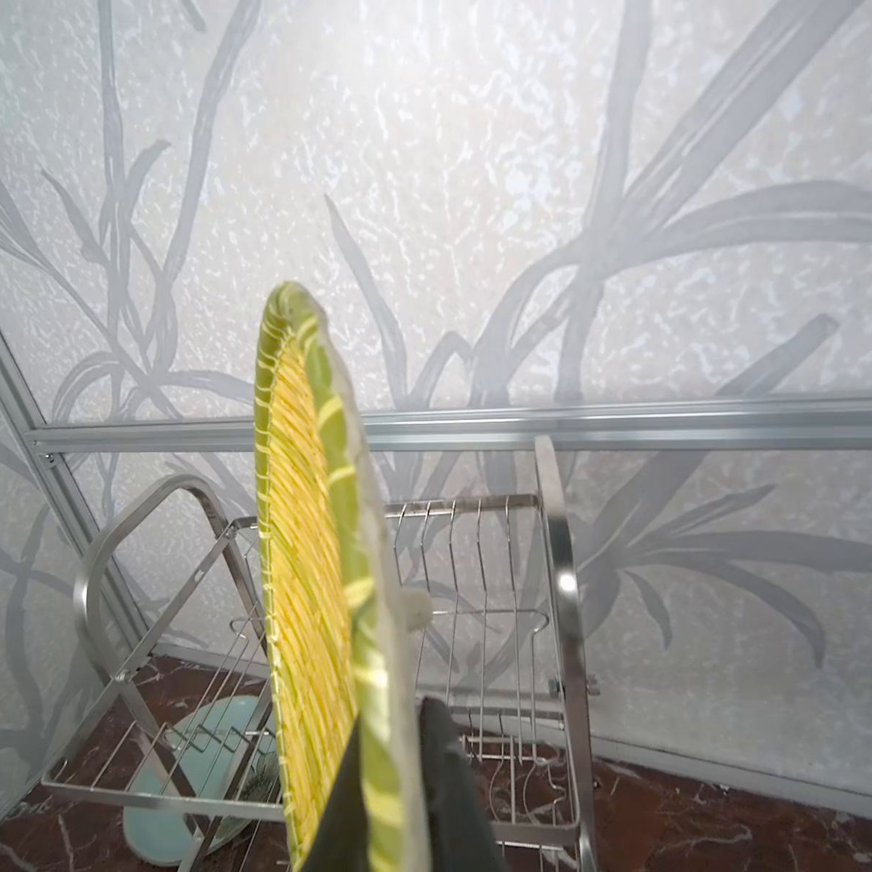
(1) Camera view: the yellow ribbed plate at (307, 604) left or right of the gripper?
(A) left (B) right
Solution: (A)
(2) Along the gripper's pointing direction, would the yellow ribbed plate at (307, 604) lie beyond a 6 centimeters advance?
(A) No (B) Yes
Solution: (B)
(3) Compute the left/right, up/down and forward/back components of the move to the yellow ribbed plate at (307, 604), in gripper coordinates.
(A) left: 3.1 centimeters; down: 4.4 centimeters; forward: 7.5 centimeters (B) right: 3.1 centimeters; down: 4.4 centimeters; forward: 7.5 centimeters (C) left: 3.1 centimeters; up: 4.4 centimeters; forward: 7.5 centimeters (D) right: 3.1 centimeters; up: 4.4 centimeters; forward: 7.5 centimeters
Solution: (A)
